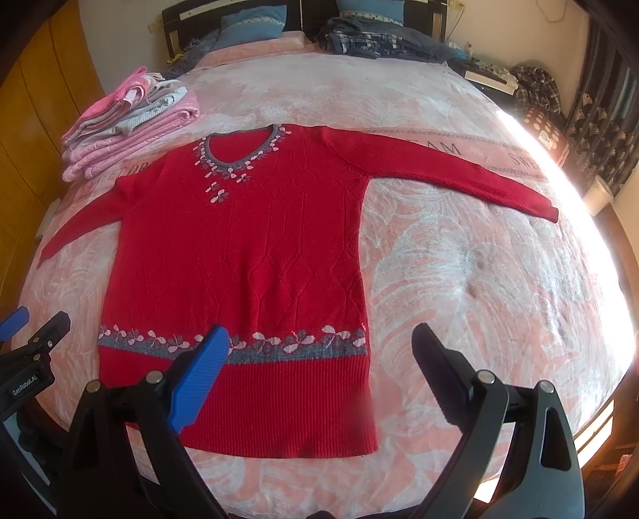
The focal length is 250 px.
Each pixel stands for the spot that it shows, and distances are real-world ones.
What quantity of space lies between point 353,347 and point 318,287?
82 mm

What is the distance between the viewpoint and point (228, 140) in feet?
1.503

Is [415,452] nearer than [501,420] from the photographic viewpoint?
No

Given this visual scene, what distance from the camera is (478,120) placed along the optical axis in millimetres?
522

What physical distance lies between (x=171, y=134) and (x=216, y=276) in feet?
1.710

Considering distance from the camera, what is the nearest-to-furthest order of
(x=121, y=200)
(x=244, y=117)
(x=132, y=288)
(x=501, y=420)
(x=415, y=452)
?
1. (x=501, y=420)
2. (x=415, y=452)
3. (x=132, y=288)
4. (x=121, y=200)
5. (x=244, y=117)

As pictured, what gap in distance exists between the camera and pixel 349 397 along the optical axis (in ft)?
0.726

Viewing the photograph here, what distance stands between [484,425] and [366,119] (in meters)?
0.584

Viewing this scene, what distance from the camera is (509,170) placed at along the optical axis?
1.335ft

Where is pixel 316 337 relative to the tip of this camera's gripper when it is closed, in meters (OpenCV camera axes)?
(-0.006, 0.045, 0.125)

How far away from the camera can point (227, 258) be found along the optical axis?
12.19 inches

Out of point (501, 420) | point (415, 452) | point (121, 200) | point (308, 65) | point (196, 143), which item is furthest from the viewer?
point (308, 65)

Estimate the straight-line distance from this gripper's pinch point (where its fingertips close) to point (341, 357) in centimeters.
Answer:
13.1

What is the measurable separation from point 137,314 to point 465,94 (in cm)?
113.0

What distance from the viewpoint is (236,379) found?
0.767 ft

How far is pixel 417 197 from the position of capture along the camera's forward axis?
1.167ft

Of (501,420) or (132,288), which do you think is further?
(132,288)

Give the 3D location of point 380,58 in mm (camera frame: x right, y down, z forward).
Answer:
(285, -973, 847)

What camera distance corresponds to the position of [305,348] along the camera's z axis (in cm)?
24.8

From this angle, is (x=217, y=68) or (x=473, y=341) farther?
(x=217, y=68)

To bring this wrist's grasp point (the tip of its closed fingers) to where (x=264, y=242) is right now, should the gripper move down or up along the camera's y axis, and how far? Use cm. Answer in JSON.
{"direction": "up", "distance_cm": 6.2}

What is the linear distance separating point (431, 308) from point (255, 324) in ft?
0.677

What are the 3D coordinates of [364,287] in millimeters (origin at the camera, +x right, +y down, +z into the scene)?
(52, 31, 289)

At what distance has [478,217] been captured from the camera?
13.19 inches

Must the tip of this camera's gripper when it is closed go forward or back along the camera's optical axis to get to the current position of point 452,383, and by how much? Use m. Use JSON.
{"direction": "back", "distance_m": 0.057}

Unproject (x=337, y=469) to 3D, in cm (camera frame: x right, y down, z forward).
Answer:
(1.6, 20.7, 17.8)

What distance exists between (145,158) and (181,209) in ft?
1.014
